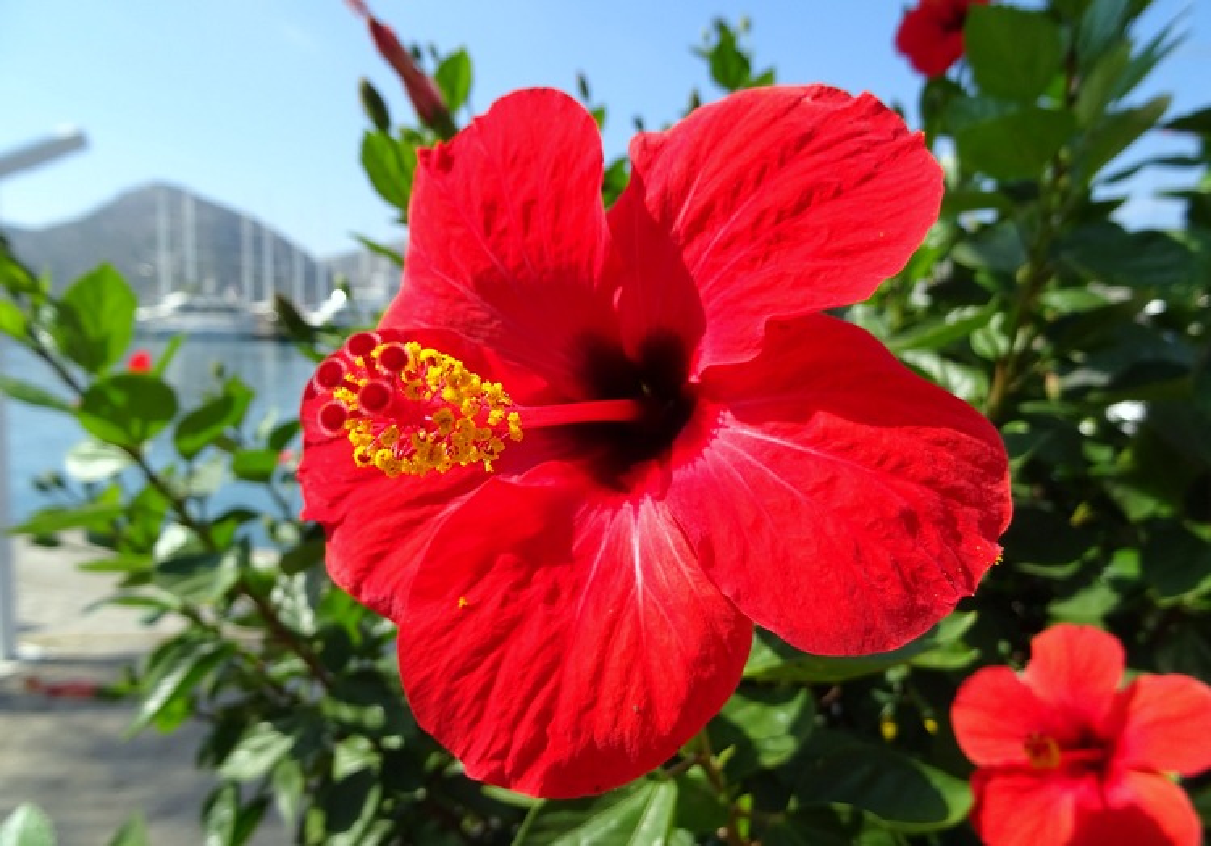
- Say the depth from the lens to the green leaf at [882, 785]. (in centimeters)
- about 25.4 cm
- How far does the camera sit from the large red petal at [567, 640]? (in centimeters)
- about 19.0 cm
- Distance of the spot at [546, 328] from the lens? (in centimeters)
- about 23.0 cm
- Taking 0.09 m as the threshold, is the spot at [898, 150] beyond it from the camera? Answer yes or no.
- yes
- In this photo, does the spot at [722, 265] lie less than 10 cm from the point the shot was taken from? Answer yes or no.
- no
